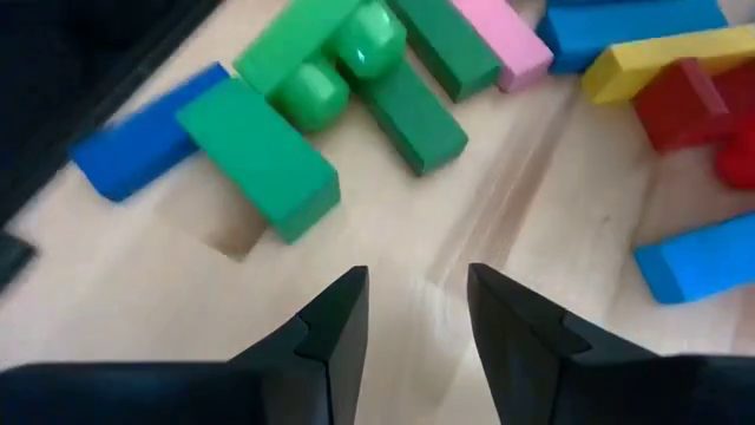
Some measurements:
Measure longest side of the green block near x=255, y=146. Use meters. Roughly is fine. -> approximately 0.07 metres
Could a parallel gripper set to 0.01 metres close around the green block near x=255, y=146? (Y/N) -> N
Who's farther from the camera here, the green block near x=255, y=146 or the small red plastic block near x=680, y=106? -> the small red plastic block
